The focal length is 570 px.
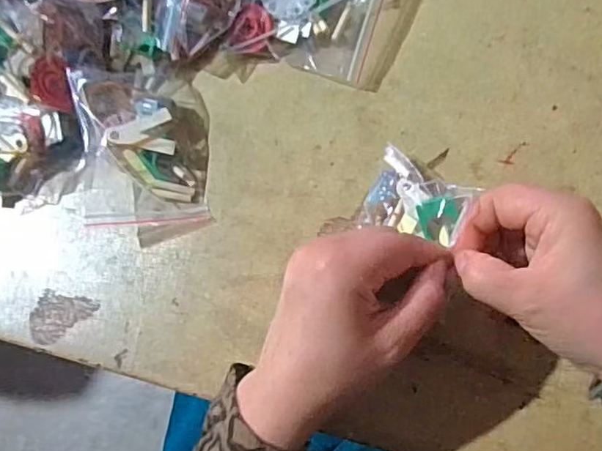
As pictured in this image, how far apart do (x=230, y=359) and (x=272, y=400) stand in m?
0.10

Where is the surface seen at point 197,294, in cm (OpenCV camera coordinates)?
(-7.1, 5.0, 41.0)

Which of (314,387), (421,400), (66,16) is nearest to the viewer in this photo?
(314,387)

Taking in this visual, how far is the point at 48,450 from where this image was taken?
1197mm

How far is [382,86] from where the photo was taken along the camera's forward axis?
0.41 m

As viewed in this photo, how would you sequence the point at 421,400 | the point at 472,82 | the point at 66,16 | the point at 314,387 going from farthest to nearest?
the point at 66,16
the point at 472,82
the point at 421,400
the point at 314,387

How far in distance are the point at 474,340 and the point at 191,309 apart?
19.6cm

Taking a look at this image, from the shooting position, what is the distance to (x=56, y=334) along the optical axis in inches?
16.86

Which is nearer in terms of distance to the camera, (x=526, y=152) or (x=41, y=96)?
(x=526, y=152)

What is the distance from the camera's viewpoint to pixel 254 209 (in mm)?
413

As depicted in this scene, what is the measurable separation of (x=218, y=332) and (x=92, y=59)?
21.4cm

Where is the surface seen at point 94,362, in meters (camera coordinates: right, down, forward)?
(-0.143, 0.098, 0.416)

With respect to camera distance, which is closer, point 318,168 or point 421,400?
point 421,400

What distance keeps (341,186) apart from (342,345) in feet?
0.48

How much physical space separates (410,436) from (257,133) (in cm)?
23.8

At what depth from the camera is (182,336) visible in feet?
1.33

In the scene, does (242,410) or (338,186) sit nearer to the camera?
(242,410)

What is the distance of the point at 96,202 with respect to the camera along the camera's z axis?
0.45 metres

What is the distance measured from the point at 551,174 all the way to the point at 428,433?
0.19 metres

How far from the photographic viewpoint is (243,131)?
1.412ft

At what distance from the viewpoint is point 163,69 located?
1.472ft

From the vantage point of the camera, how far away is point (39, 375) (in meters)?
1.22

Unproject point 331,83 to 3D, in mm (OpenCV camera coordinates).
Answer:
(24, -100, 418)
